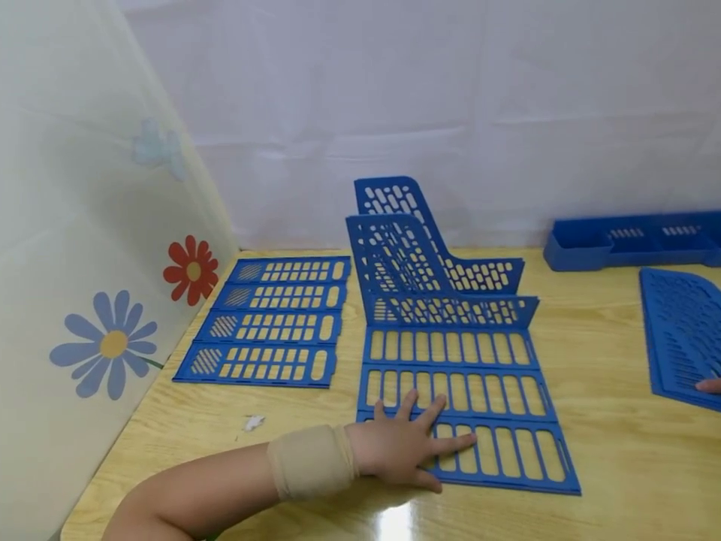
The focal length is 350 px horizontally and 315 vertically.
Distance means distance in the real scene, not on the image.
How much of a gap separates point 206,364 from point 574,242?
2.148 ft

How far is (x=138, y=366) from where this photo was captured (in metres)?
0.54

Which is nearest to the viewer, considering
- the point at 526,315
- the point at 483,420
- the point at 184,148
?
the point at 483,420

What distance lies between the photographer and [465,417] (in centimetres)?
46.5

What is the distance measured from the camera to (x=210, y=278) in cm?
72.0

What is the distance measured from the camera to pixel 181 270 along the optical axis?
2.092 ft

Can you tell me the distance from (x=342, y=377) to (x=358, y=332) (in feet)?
0.30

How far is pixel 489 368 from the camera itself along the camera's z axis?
511mm

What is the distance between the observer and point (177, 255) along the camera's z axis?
0.63m

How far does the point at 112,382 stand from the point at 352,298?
0.40 metres

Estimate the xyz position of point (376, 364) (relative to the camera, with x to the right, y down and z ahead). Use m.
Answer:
(0.024, 0.159, 0.542)

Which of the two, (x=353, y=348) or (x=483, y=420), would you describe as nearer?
(x=483, y=420)

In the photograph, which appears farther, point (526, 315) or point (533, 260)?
point (533, 260)

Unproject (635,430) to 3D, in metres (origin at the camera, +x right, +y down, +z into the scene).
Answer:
(0.319, 0.206, 0.425)

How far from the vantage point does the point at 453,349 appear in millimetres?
548

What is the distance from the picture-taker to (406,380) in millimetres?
516

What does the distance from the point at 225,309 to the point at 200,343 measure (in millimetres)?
88

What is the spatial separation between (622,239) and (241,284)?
0.70m

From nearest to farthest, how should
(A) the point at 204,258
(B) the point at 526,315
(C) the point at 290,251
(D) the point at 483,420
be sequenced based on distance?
1. (D) the point at 483,420
2. (B) the point at 526,315
3. (A) the point at 204,258
4. (C) the point at 290,251

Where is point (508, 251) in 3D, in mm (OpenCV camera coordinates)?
(289, -41, 707)

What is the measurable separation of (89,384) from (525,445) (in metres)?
0.56

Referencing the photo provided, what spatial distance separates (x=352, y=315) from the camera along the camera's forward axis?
62.9cm

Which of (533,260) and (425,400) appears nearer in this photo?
(425,400)
